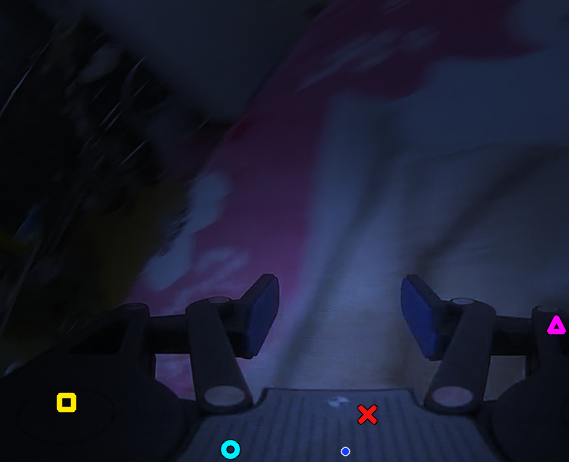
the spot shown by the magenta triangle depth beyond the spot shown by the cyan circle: 0.9 in
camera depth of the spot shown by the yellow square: 2.2 in
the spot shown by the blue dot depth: 1.9 in
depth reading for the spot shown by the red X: 2.2 in
